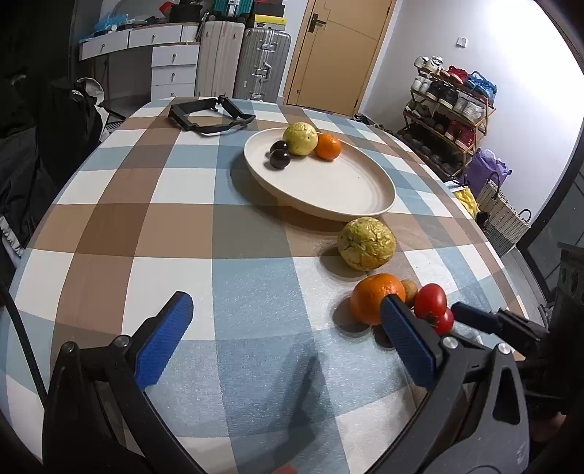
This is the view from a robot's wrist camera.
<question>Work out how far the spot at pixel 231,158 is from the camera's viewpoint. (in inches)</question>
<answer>~12.4 inches</answer>
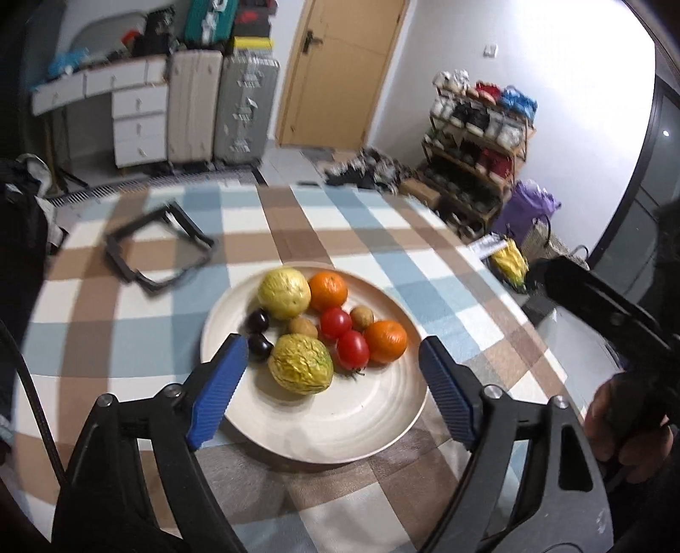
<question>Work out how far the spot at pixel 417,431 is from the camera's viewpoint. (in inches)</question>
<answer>~8.6 inches</answer>
